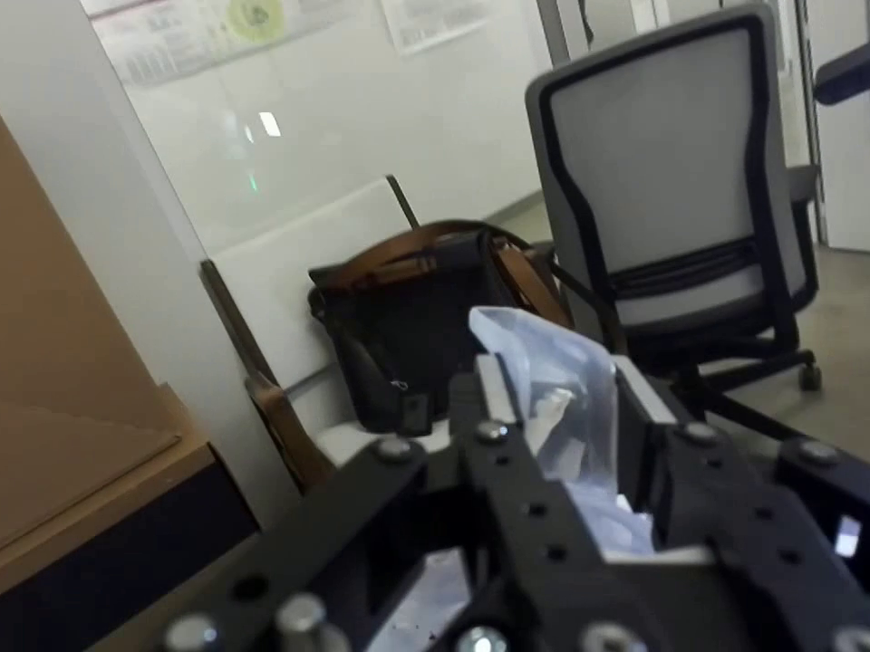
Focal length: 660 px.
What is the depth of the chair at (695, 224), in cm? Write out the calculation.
True size ≈ 48.8 cm
Endpoints: (555, 251), (807, 204)
Size in pixels = √((807 − 555)² + (251 − 204)²) = 256 px
Distance = focal length × true size / size in pixels = 660 × 48.8 / 256 = 125.8 cm
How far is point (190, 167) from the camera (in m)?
1.845
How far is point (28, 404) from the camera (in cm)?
94.4
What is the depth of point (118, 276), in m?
1.195
